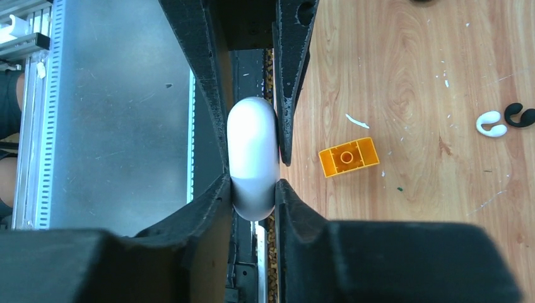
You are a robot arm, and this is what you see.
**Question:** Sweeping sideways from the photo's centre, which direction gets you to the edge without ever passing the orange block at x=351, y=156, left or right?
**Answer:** left

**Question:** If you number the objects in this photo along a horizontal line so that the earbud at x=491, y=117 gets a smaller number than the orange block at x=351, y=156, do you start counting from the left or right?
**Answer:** right

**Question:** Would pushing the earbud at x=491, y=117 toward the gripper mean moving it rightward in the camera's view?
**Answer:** no

